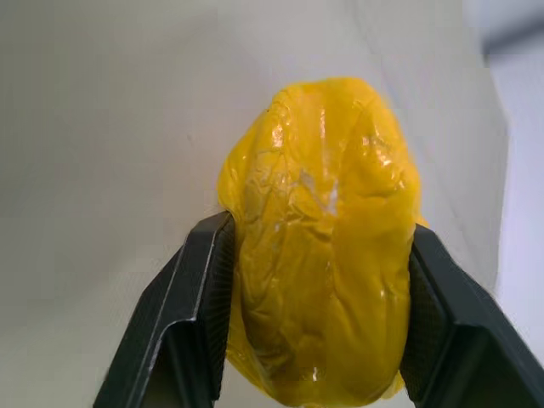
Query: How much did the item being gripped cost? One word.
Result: Unknown
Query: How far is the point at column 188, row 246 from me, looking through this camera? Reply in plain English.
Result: That's 7.1cm.
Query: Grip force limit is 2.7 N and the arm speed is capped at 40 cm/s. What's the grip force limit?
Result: The grip force limit is 2.7 N.
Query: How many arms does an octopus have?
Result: Eight arms
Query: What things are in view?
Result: Wrinkled yellow object, two black gripper fingers, pale surface
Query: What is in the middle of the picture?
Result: A shiny, wrinkled yellow object
